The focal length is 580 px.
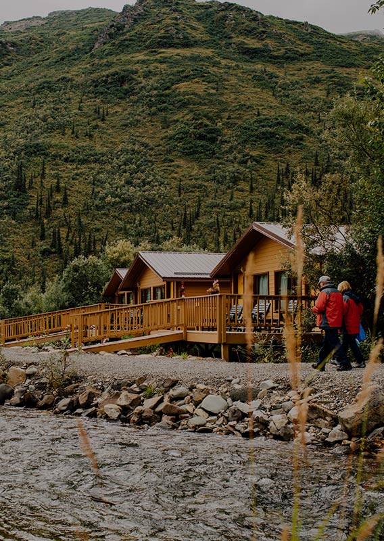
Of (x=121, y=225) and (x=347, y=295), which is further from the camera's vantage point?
(x=121, y=225)

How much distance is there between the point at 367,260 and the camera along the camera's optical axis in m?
14.3

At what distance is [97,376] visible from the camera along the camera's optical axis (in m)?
13.3

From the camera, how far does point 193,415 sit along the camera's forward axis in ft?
33.6

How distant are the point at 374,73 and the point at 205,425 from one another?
727 centimetres

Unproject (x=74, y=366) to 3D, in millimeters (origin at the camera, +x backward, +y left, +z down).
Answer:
(-14484, 2913, 2376)

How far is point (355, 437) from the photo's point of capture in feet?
26.2

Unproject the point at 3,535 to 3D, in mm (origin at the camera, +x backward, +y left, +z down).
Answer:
(-4715, 1522, 2140)

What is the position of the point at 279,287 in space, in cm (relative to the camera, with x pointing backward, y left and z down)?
(-2108, -316, 60)

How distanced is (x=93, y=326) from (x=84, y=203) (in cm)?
4809

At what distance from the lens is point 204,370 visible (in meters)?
12.5

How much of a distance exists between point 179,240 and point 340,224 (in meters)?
31.7

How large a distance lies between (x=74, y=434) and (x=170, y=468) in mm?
2773

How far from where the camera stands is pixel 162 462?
7.29 meters

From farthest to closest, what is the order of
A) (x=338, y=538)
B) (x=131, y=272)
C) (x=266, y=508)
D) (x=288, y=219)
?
(x=131, y=272) → (x=288, y=219) → (x=266, y=508) → (x=338, y=538)

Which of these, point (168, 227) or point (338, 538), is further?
point (168, 227)

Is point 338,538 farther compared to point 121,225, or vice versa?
point 121,225

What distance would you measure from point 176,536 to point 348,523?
4.93 ft

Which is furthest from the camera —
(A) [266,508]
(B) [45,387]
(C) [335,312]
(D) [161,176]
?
(D) [161,176]

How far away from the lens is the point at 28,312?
125 ft

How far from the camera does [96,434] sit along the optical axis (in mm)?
9195

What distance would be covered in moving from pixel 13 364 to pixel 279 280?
388 inches

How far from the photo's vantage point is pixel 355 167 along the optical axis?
17.9 metres
